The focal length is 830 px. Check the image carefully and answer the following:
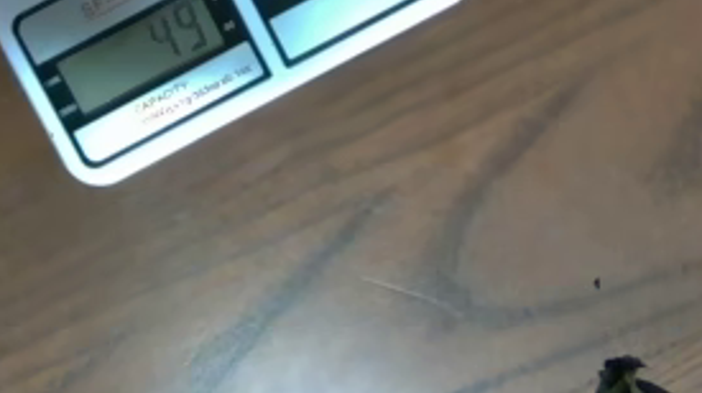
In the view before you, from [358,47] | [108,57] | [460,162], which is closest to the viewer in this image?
[108,57]

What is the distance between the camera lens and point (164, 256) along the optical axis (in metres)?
0.279

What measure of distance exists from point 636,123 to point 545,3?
2.07 inches

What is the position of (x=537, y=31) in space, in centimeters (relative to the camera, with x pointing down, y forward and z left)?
(-5.8, 30.2, -6.3)

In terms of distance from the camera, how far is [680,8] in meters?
0.312

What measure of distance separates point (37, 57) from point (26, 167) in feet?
0.134

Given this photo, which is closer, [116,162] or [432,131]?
[116,162]

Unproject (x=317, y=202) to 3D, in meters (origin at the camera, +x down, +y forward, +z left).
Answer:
(0.002, 0.288, 0.013)

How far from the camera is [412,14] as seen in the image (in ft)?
0.915

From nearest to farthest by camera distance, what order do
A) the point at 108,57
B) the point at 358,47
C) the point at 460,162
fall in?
the point at 108,57 < the point at 358,47 < the point at 460,162

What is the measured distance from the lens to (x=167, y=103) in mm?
262

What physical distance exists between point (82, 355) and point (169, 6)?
0.397 ft

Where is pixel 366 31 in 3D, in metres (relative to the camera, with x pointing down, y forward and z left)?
(-0.055, 0.276, -0.004)

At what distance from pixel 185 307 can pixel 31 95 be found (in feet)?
0.288

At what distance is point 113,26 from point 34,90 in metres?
0.033

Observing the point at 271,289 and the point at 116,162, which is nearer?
the point at 116,162

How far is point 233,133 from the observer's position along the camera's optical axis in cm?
28.3

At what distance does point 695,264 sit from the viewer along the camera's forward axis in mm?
314

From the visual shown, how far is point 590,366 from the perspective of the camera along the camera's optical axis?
1.007ft

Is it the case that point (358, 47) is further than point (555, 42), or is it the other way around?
point (555, 42)

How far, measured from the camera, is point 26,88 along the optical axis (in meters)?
0.251

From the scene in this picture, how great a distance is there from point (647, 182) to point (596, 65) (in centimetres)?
4.4

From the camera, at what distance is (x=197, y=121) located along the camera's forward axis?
0.871ft
